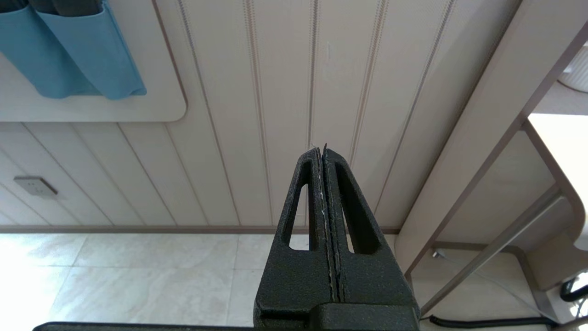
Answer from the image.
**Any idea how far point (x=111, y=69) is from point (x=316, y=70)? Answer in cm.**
41 cm

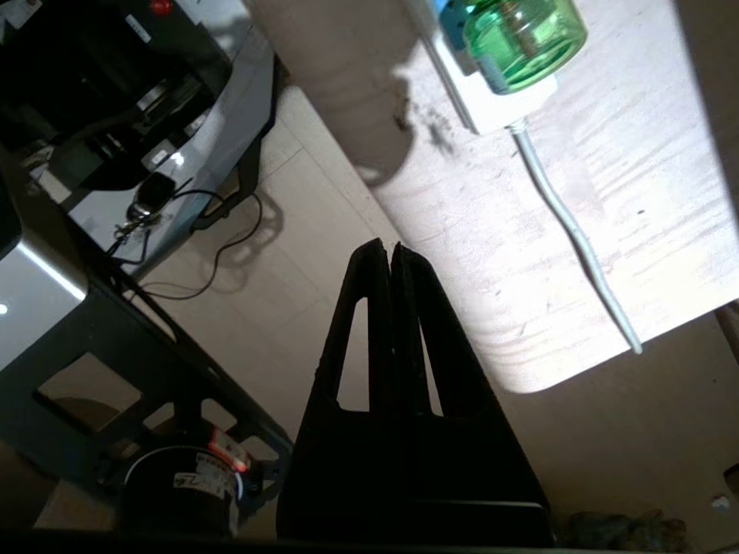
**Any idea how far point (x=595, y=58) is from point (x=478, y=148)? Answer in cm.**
9 cm

